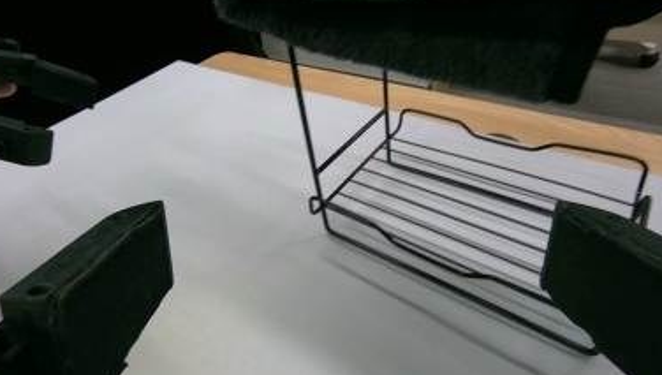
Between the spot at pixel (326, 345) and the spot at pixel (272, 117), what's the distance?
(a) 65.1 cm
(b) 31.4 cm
b
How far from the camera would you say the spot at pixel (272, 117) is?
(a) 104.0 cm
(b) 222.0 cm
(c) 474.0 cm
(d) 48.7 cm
d
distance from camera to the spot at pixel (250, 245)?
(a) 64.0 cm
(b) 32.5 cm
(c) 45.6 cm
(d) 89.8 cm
b
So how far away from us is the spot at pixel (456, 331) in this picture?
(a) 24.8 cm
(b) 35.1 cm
a
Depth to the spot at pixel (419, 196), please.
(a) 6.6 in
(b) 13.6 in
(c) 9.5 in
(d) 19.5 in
b
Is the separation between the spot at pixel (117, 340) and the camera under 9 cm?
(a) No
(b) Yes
b
